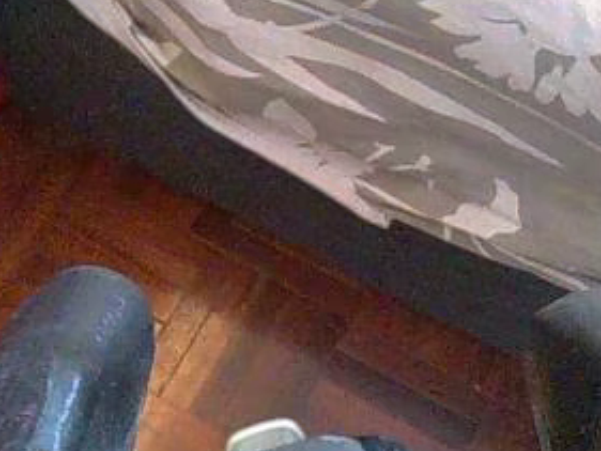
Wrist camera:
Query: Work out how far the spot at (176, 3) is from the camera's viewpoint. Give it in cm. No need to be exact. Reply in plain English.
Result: The spot at (176, 3) is at a depth of 40 centimetres.
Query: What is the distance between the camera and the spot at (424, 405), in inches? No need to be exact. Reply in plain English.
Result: Relative to the camera, the spot at (424, 405) sits at a depth of 25 inches.
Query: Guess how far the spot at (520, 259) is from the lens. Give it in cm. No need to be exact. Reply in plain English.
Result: The distance from the camera to the spot at (520, 259) is 45 centimetres.
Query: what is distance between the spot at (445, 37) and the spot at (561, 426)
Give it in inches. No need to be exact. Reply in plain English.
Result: Going straight from the spot at (445, 37) to the spot at (561, 426) covers 11 inches.
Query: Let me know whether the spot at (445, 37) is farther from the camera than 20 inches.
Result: Nope
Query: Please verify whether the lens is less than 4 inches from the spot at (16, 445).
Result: Yep
